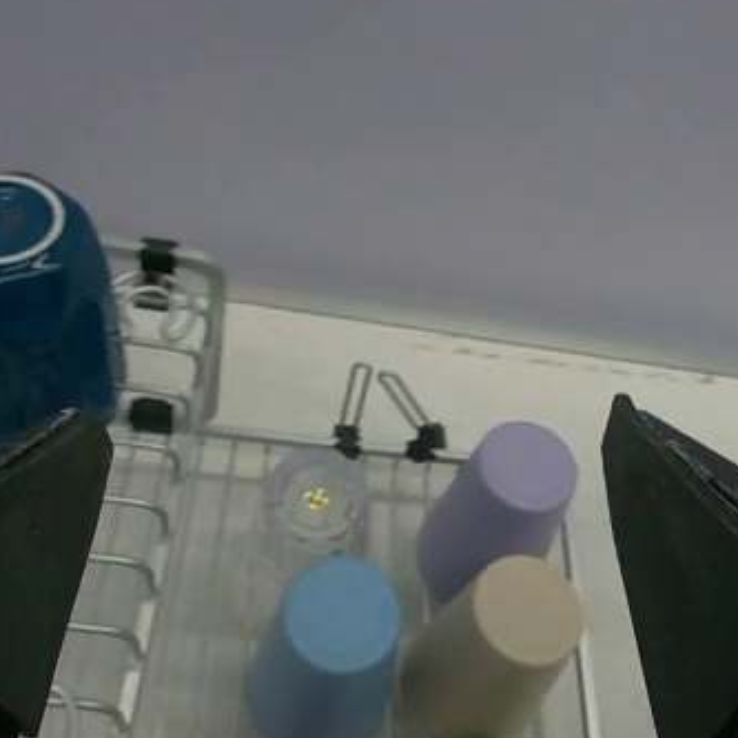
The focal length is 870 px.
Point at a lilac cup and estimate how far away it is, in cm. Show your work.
Pixel: (501, 508)
Edges: (450, 486), (544, 552)
Size in the image = √((544 - 450)² + (552 - 486)²) = 115 px
Real size ≈ 6.8 cm
Depth = focal length · real size / size in the image = 870 · 6.8 / 115 = 51.4 cm
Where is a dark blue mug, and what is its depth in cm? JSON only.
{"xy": [9, 275], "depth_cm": 30.7}
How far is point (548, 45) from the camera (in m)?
0.604
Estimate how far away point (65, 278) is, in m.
0.320
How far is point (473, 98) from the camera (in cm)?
64.2
